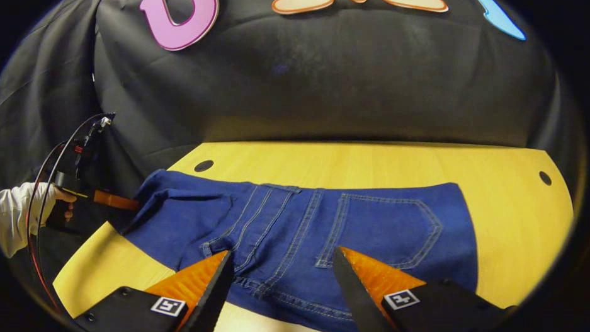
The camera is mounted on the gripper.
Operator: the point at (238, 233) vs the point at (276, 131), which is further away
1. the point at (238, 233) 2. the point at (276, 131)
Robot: 2. the point at (276, 131)
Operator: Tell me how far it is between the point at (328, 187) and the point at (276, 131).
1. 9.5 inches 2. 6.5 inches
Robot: 1. 9.5 inches
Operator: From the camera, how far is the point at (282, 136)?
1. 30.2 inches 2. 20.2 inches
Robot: 2. 20.2 inches
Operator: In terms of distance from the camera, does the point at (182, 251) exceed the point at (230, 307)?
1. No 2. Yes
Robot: 2. Yes
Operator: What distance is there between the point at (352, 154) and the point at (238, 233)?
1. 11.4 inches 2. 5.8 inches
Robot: 1. 11.4 inches
